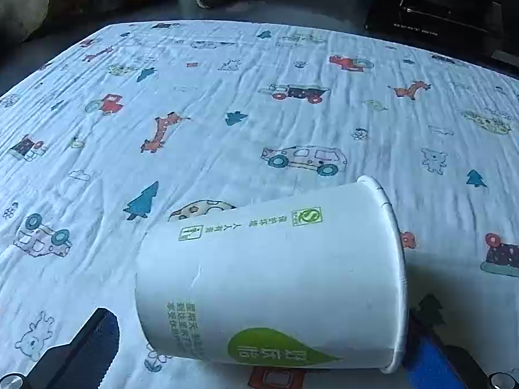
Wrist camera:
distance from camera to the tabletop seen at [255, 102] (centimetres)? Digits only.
27.0

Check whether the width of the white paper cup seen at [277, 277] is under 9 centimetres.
yes

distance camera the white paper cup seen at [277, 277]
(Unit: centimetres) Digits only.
9.9

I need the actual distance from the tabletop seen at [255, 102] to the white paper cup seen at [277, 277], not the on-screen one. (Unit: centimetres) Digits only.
20.2

